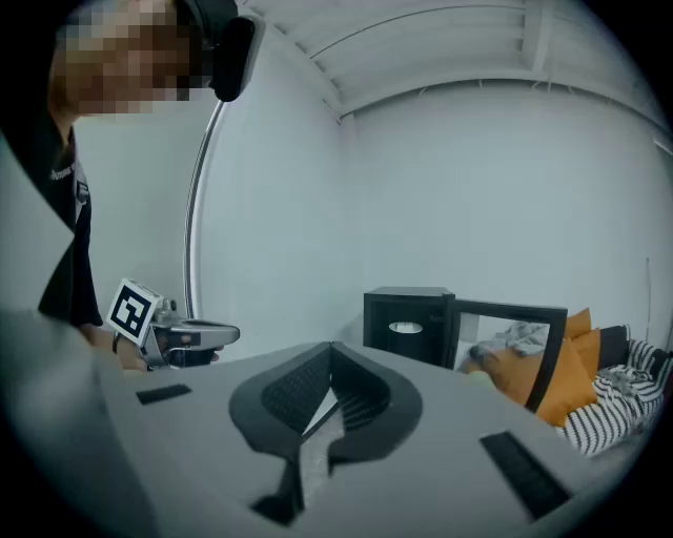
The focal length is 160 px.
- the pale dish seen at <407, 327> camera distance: 664 millimetres.
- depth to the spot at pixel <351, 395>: 78 millimetres.
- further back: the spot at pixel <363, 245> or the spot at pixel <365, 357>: The spot at pixel <363, 245>.
